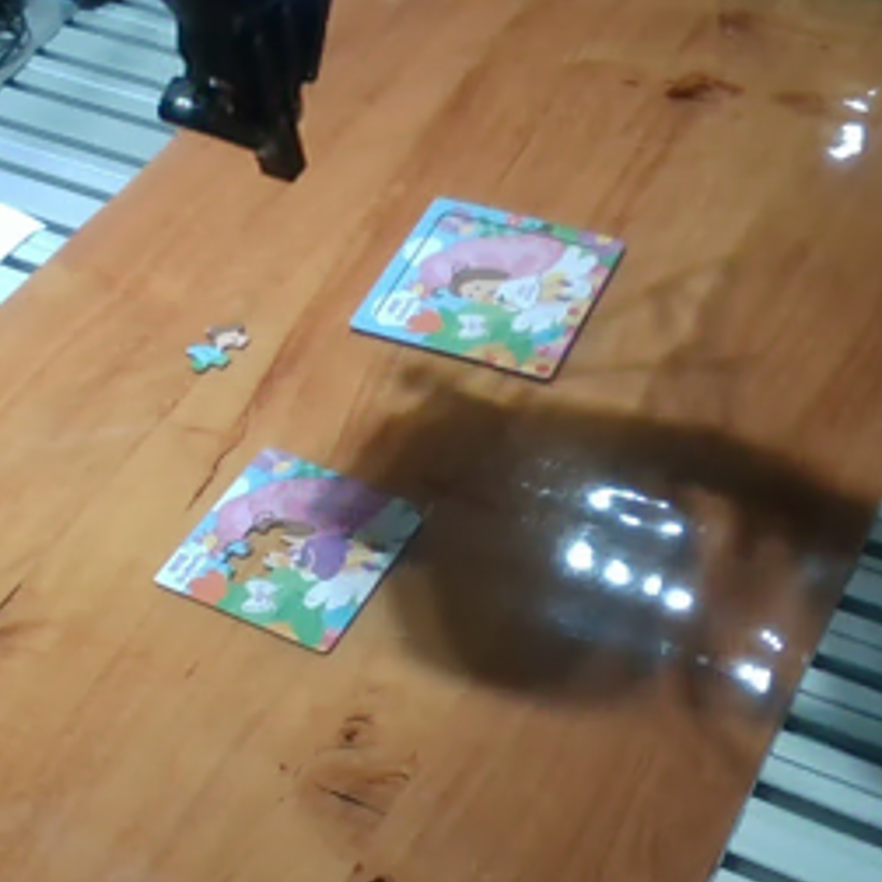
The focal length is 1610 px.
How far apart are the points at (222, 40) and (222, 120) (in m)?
0.039
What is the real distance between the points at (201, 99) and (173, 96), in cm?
1.4
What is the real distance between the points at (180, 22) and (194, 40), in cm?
1.1
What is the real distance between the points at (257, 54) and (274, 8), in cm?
2.7
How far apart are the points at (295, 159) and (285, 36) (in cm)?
8.2
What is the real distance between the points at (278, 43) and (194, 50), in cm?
5.3
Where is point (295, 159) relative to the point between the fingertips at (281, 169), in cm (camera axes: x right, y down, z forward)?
0.8, -0.5, -0.5
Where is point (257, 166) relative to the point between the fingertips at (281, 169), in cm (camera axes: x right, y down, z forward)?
-1.0, 0.2, -1.9
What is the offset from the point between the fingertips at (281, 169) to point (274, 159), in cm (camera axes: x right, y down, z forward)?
-0.1, -0.1, -2.3
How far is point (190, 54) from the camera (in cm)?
75.5
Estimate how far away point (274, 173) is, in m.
0.841
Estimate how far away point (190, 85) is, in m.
0.754
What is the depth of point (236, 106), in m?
0.814
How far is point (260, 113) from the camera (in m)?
0.801
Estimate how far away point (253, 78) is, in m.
0.780
